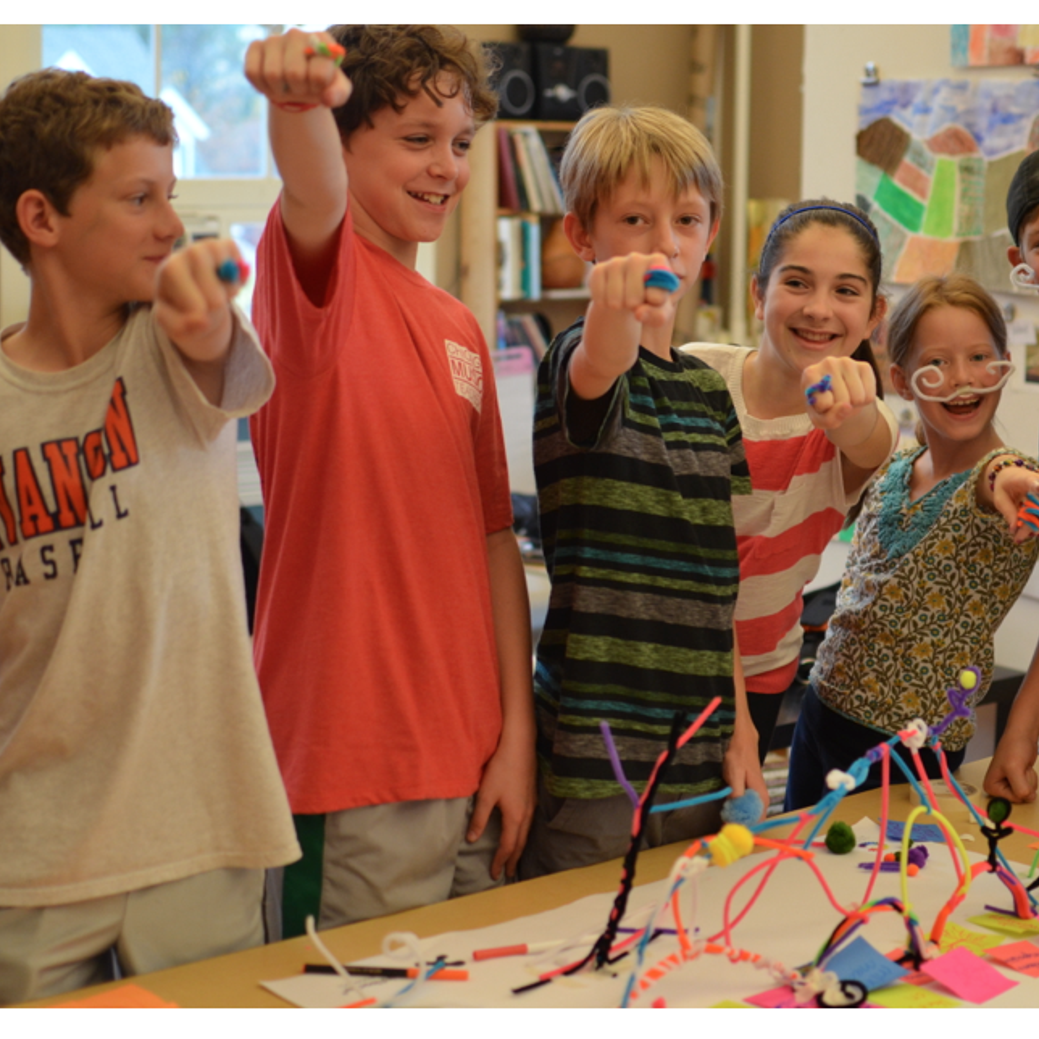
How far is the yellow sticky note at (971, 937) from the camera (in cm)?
118.5
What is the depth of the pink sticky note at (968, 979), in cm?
110.4
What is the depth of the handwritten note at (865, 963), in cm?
110.0
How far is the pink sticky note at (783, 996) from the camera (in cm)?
107.1
